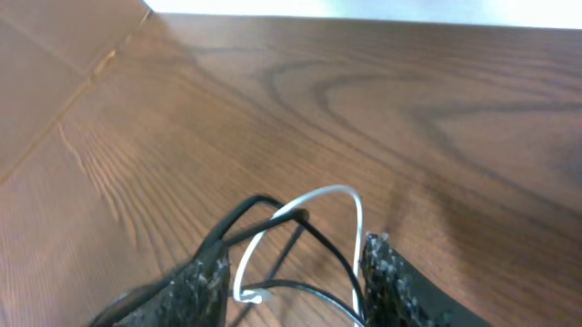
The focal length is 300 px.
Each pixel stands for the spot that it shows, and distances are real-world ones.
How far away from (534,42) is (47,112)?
838 millimetres

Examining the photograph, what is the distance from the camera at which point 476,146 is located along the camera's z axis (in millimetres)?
209

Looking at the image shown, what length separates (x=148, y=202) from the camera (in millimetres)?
354

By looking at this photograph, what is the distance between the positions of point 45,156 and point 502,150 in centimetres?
74.0

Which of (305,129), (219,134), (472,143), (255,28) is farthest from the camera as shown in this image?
(255,28)

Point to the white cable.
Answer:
[317,193]

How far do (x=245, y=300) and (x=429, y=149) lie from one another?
0.609ft

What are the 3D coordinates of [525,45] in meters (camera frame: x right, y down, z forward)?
(0.186, -0.091, 0.229)

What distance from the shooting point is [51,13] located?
0.59m

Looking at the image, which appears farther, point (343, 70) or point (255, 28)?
point (255, 28)

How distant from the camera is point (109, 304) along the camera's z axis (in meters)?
0.30

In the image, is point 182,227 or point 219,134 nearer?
point 182,227

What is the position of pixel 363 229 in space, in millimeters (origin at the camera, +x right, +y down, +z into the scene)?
(55, 50, 218)

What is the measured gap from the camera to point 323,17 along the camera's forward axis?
37.2 cm

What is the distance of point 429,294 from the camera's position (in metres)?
0.06

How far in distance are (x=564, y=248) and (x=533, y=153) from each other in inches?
2.42

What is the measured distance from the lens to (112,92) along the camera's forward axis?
1.911 ft

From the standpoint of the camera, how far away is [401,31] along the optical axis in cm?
29.8
